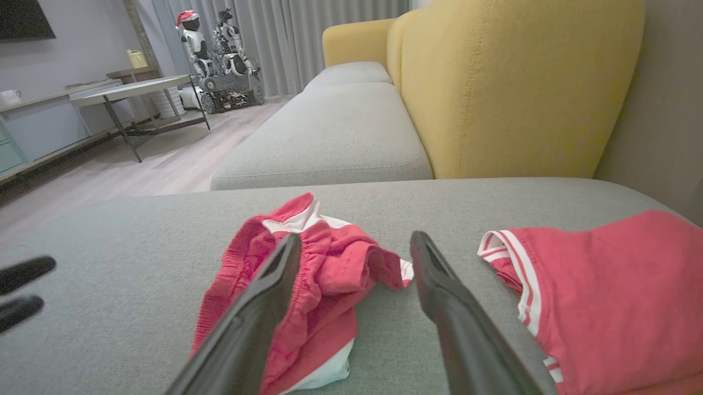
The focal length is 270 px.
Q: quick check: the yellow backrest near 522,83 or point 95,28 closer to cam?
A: yellow backrest near 522,83
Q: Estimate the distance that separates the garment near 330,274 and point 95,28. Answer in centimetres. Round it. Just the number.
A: 388
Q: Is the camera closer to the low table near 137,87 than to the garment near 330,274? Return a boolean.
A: False
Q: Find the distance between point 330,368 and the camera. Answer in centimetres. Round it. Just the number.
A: 20
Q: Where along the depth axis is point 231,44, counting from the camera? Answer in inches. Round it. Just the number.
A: 119
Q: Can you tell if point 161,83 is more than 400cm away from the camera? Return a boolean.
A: False
